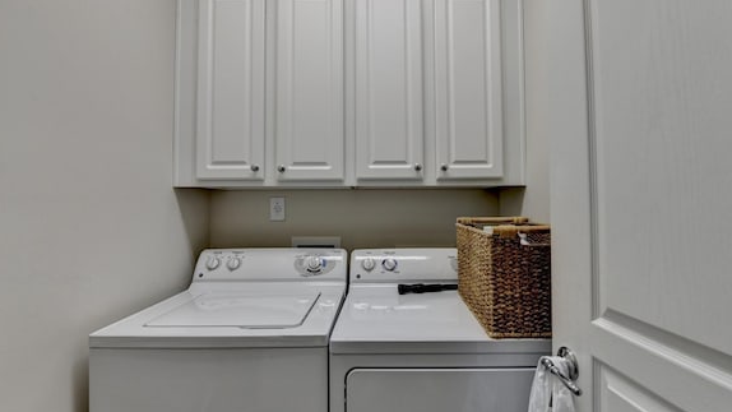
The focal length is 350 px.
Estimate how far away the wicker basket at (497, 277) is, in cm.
99.6
